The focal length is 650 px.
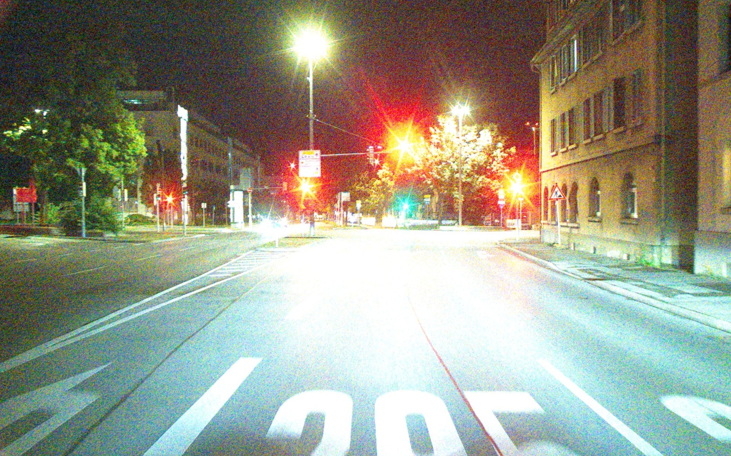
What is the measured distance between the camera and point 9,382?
587 cm

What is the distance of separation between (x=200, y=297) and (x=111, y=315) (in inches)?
98.1

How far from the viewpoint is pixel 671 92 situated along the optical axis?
19753 mm

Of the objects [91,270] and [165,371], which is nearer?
[165,371]

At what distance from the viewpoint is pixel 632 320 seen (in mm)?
10128

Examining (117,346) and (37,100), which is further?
(37,100)

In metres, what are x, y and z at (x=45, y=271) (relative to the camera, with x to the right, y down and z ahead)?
(-8.79, 1.13, 17.85)

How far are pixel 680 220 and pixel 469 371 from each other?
15.9 metres

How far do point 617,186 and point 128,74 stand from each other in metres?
35.2

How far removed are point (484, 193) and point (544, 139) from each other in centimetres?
3980

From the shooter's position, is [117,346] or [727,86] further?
[727,86]

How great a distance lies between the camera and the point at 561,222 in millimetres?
31565

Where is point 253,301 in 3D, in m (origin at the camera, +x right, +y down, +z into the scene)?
(-2.04, 1.28, 11.82)

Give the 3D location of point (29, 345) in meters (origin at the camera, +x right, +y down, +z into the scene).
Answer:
(-3.87, 1.29, 7.48)

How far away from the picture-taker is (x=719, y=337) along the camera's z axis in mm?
8855

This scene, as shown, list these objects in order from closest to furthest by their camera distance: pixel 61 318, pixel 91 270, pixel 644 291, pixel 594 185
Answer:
1. pixel 61 318
2. pixel 644 291
3. pixel 91 270
4. pixel 594 185

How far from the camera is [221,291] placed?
43.7 feet

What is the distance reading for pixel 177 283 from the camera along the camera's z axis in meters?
15.0

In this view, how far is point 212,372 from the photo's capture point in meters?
6.38

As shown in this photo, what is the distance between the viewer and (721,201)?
1590 cm

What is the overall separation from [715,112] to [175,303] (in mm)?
13566

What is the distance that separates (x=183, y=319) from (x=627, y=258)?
17450 mm

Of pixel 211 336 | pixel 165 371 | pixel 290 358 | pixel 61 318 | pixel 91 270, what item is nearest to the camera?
pixel 165 371
